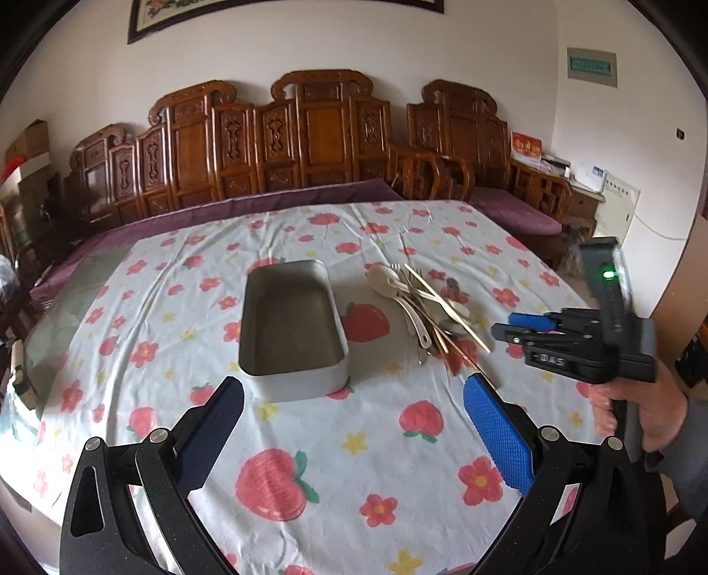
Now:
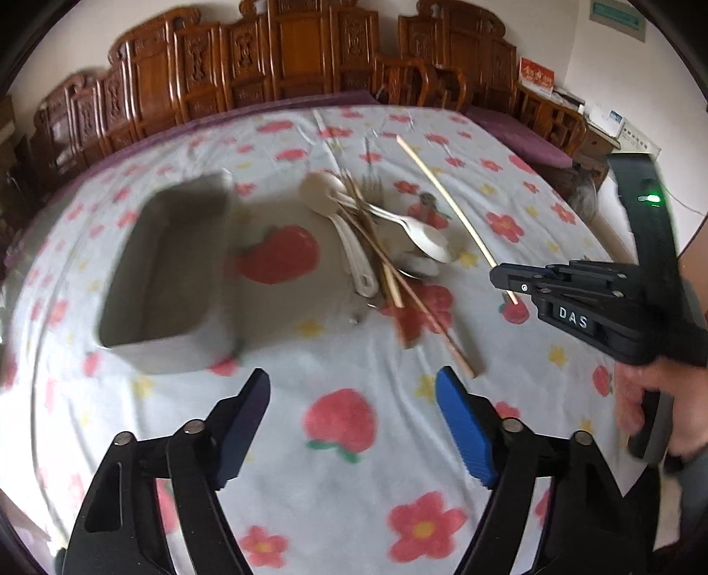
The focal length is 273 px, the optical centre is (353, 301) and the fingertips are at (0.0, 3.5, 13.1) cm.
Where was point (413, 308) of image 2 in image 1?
[454, 353]
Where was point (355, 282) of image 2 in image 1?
[419, 339]
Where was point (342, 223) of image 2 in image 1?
[403, 302]
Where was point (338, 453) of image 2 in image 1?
[423, 437]
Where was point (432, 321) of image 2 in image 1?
[467, 359]
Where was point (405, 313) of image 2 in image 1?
[449, 356]
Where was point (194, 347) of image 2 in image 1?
[331, 376]
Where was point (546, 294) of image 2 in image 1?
[531, 346]
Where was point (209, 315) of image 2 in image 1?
[345, 353]
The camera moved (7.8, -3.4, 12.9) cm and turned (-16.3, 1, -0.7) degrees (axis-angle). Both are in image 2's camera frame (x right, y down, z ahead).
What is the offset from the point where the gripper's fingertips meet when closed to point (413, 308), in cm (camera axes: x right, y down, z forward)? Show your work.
Match in image 1: (454, 353)
Lens distortion: too large to triangulate
Depth by eye: about 22.7 cm
Right of the camera: about 5.1 cm
Down from the camera: about 0.7 cm
Offset = (right, down, depth) - fingertips = (5.1, 0.7, 22.7) - (0.0, 3.5, 13.1) = (5.1, -2.8, 9.6) cm
Between the fingers? no
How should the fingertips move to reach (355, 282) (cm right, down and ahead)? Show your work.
Match in image 1: (419, 339)
Lens distortion: small
Without the rotation = (419, 339) rotated by (16.3, -1, 0.7) degrees = (414, 262)
Parallax in x = 414 - 355 = 59 px
Pixels from centre = 414 - 353 = 61 px
Depth = (focal length * move right - pixels from centre * move ahead) / parallax = (273 * 7.8 - 61 * 12.9) / 59 = (2129.4 - 786.9) / 59 = 1342.5 / 59 = 22.8 cm
Right of the camera = (x - centre x) * depth / focal length = (355 - 353) * 22.8 / 273 = 0.2 cm
Down from the camera = (y - centre y) * depth / focal length = (282 - 301) * 22.8 / 273 = -1.6 cm
Offset = (right, down, depth) - fingertips = (0.2, -1.6, 22.8) - (0.0, 3.5, 13.1) = (0.2, -5.1, 9.7) cm
Between the fingers? no
